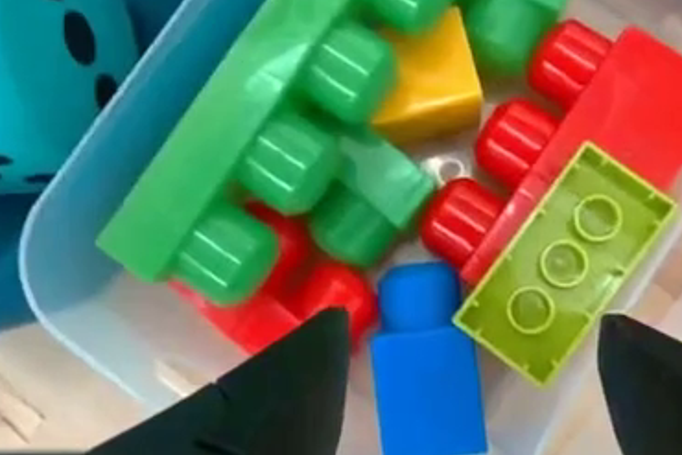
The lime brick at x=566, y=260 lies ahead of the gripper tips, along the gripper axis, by 6.2 cm.
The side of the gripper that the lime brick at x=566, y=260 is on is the right.
